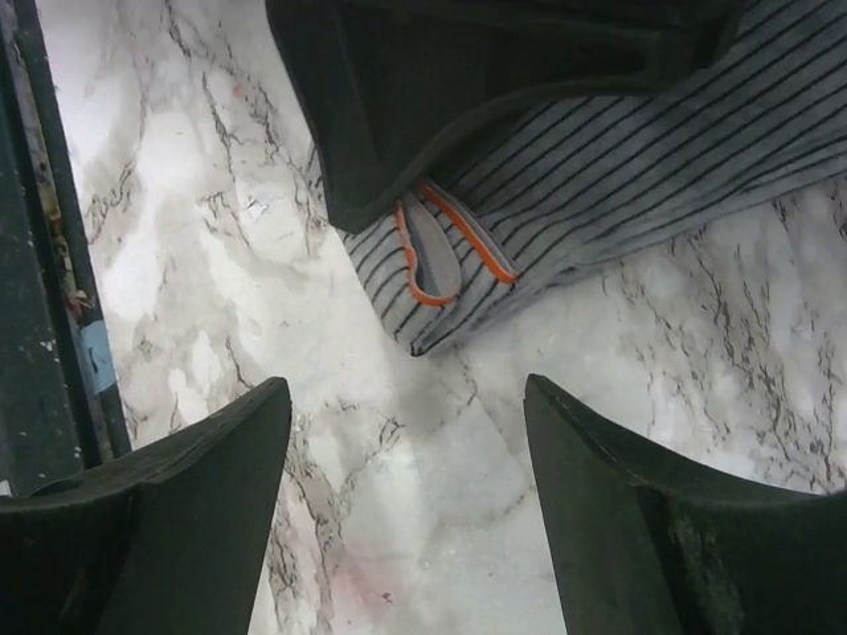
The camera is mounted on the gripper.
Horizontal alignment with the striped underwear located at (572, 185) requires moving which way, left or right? Right.
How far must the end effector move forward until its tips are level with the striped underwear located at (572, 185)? 6.0 centimeters.
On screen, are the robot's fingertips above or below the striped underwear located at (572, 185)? Below.
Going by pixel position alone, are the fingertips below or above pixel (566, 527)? Above.
